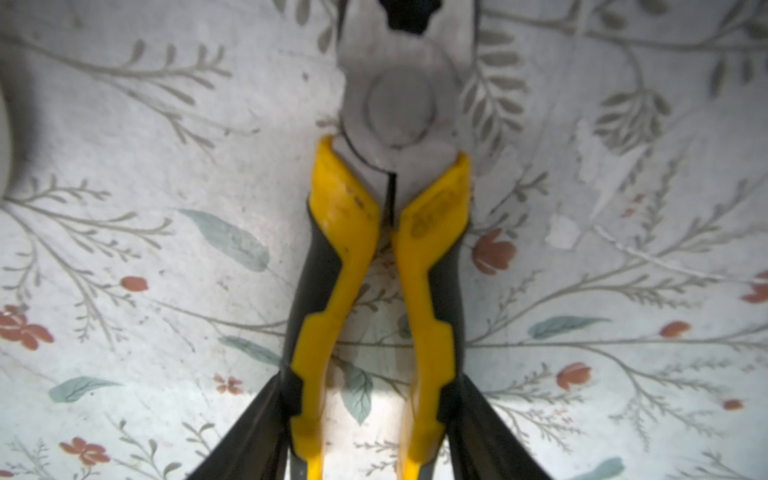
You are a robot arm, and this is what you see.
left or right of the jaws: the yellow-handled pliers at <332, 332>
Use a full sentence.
The yellow-handled pliers at <332, 332> is positioned to the gripper's left.
